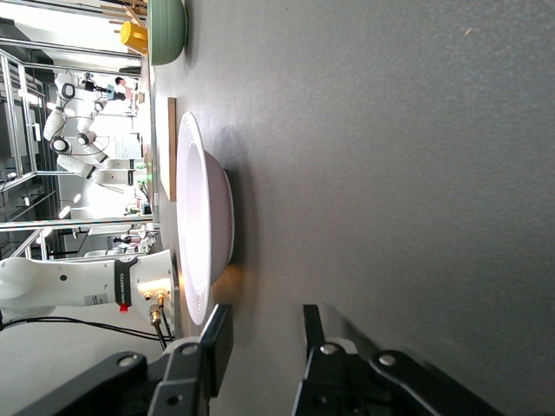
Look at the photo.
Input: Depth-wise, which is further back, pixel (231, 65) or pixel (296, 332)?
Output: pixel (231, 65)
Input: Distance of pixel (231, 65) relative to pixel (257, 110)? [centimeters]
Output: ~8.9 centimetres
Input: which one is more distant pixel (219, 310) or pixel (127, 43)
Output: pixel (127, 43)
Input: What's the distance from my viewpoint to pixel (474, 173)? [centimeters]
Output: ~9.2 centimetres
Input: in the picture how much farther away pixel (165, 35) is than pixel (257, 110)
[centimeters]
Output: ~26.7 centimetres
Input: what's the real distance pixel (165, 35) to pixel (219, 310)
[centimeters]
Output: ~50.5 centimetres
